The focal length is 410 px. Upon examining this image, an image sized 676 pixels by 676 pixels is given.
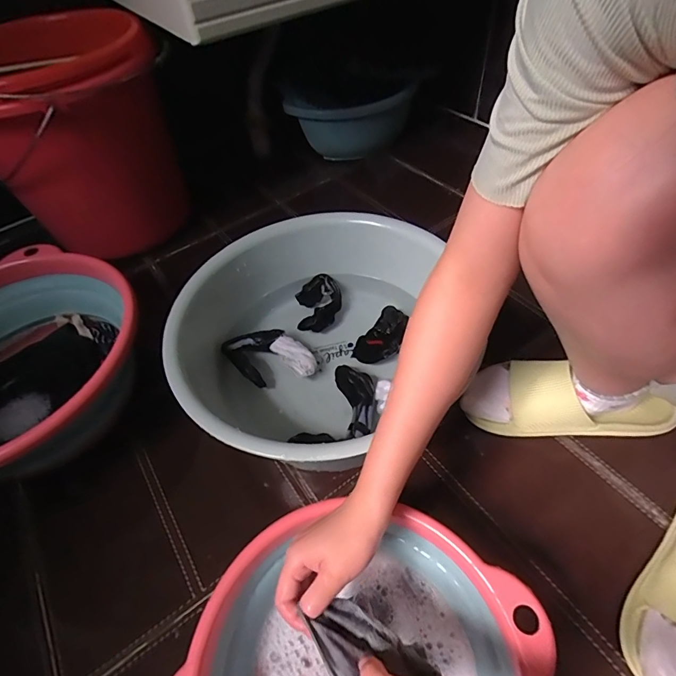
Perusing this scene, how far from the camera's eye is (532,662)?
12.38 inches

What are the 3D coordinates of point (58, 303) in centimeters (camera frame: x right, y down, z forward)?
(-45.7, -5.7, 67.7)

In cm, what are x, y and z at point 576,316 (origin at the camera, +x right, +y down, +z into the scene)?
(16.5, -1.5, 28.5)

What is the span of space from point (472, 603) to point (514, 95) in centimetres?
40.2

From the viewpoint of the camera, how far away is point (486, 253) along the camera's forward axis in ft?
1.076

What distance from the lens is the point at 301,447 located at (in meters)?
0.403

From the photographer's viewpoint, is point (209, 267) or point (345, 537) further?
point (209, 267)

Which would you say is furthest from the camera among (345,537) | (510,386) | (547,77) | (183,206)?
(183,206)

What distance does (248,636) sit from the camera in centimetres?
38.7

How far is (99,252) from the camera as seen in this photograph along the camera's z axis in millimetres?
1081

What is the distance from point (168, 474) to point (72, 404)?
25.5 cm

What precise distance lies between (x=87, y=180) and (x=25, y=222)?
0.871 feet

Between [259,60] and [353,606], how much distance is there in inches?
41.77

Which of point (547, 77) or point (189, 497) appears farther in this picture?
point (189, 497)

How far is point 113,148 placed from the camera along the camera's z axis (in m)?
0.805

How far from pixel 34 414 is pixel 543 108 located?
2.244 feet

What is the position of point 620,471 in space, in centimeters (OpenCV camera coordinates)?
(34.1, 16.1, 49.8)

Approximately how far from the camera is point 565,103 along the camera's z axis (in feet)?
0.773

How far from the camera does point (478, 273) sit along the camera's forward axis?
1.108 ft

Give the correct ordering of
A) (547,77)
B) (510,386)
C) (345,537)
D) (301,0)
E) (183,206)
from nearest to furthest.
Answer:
(547,77)
(345,537)
(510,386)
(301,0)
(183,206)

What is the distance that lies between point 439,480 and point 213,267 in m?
0.414

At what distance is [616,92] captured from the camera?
23.1 centimetres
